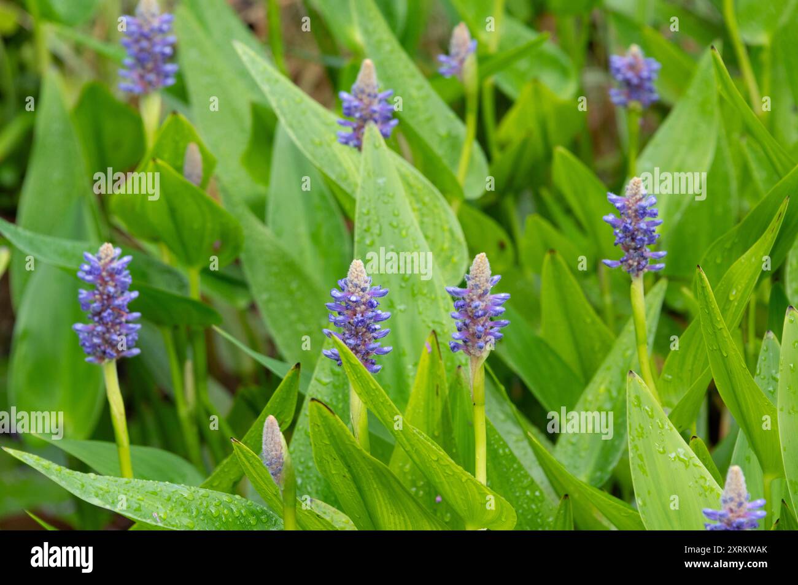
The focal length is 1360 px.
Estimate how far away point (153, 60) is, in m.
1.074
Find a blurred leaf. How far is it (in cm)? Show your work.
Pixel: (347, 164)
Edge pixels: (237, 47), (467, 259)
Span in the image = √((467 - 237)² + (259 - 47)²) = 313 px
Real span ≈ 23.4 cm
Distance from the camera = focal length × real span / span in the image = 1360 × 23.4 / 313 = 101.7 cm
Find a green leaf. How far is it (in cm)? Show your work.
Pixel: (404, 275)
Edge pixels: (371, 124), (407, 399)
Span in the image = √((407 - 371)² + (399 - 124)²) = 277 px
Real span ≈ 18.6 cm
Distance from the camera = focal length × real span / span in the image = 1360 × 18.6 / 277 = 91.3 cm
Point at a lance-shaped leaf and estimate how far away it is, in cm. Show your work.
Pixel: (739, 384)
Edge pixels: (697, 269), (777, 473)
Span in the image = √((777 - 697)² + (473 - 269)²) = 219 px
Real span ≈ 13.2 cm
Distance from the camera = focal length × real span / span in the image = 1360 × 13.2 / 219 = 82.0 cm
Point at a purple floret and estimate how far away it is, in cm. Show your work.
Pixel: (107, 308)
Edge pixels: (104, 244), (110, 359)
Span in the image = √((110 - 104)² + (359 - 244)²) = 115 px
Real span ≈ 7.3 cm
Distance from the camera = focal length × real span / span in the image = 1360 × 7.3 / 115 = 86.3 cm
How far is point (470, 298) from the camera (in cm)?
77.6
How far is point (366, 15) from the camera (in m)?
1.150
